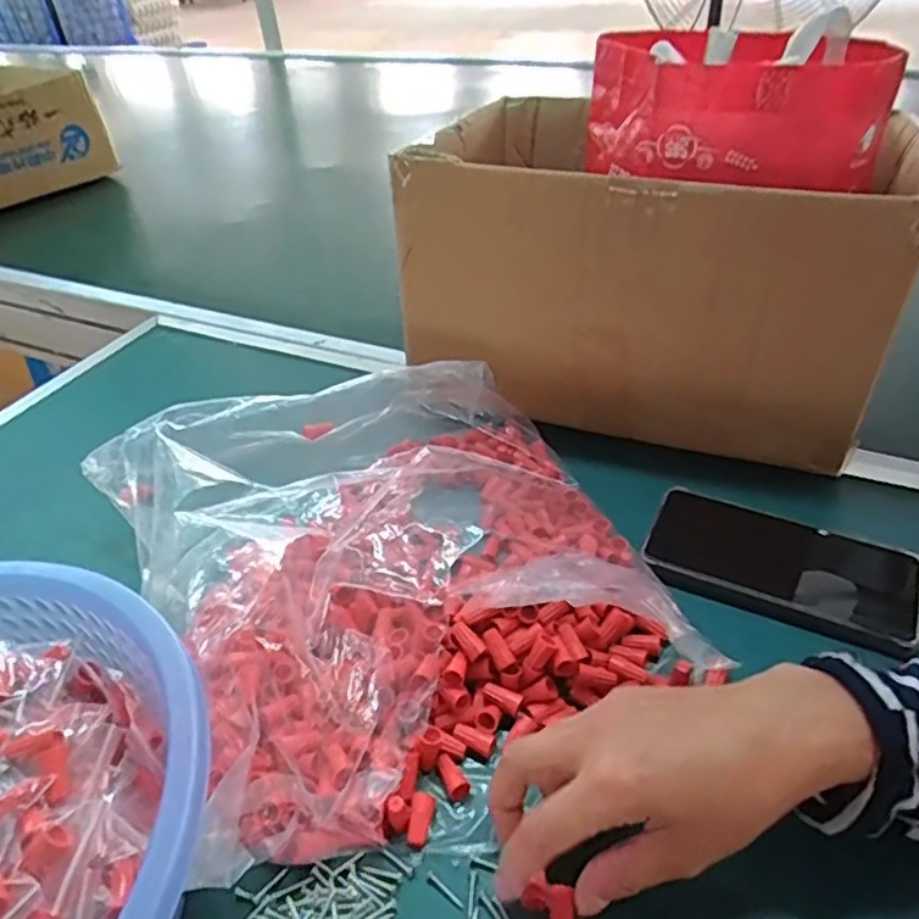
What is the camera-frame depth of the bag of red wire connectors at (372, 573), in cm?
43.8
